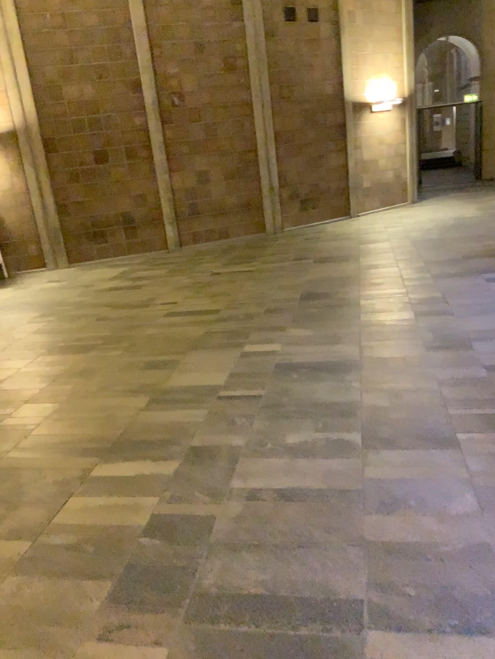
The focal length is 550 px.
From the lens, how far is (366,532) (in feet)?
6.94

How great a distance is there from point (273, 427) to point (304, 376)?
28.6 inches

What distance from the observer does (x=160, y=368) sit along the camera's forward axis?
4.10 m

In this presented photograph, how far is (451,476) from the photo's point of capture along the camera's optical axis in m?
2.40

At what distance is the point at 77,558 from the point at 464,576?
4.70ft

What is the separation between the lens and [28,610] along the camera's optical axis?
6.29 ft

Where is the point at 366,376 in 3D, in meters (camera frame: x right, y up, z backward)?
(0.78, -0.35, -3.55)

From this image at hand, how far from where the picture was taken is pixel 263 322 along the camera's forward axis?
4871 millimetres

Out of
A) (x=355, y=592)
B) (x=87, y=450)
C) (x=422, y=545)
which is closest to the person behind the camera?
(x=355, y=592)

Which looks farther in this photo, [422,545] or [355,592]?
[422,545]

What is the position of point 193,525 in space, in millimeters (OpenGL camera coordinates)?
(-220, -843, -2275)

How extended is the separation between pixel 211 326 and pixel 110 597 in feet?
10.2

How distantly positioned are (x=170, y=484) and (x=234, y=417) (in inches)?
27.6

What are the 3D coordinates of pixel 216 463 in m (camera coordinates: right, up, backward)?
(-0.15, -0.70, -2.72)

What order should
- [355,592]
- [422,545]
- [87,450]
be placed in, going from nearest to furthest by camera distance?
[355,592], [422,545], [87,450]

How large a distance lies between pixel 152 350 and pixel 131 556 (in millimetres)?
2482

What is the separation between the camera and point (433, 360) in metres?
3.64

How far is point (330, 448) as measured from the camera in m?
2.74

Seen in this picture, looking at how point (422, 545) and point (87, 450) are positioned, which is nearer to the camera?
point (422, 545)

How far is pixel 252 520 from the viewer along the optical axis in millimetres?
2270

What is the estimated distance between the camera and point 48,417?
3.48m

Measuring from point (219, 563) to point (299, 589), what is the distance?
329 millimetres
